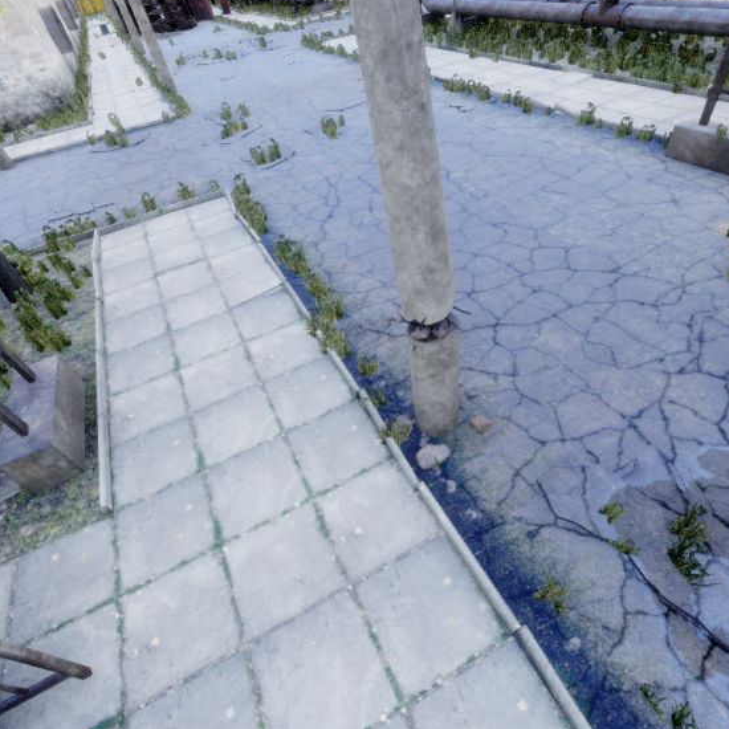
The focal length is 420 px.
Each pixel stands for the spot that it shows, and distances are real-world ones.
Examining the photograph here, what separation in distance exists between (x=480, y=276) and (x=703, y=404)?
11.5ft

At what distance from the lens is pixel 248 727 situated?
3.15m

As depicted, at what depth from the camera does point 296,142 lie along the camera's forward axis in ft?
42.9

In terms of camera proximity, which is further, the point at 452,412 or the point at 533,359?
the point at 533,359

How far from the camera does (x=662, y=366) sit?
4.99 m

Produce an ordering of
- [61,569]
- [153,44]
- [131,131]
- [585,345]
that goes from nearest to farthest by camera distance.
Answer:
1. [61,569]
2. [585,345]
3. [131,131]
4. [153,44]

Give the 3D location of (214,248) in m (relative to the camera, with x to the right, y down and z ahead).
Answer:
(-3.06, -2.35, 8.91)

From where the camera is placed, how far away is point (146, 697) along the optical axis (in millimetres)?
3398

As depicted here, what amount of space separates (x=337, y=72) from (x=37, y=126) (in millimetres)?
12749

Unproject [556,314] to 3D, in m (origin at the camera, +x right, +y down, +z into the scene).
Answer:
(2.71, -0.69, 5.93)

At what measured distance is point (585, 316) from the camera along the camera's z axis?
582 cm

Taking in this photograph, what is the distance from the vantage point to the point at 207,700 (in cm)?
331

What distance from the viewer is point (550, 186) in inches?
343

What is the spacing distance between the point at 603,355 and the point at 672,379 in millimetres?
777

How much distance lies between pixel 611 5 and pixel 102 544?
20.3 metres

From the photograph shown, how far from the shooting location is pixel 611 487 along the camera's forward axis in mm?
3994

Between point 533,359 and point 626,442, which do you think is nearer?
point 626,442

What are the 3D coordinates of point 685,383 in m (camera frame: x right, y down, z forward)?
(3.72, 0.23, 4.76)

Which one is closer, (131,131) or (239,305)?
(239,305)

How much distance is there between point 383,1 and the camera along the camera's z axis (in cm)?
255

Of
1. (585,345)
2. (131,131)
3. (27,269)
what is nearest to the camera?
(585,345)

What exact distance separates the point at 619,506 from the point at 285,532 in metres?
3.24

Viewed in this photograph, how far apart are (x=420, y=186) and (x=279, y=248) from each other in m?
5.58
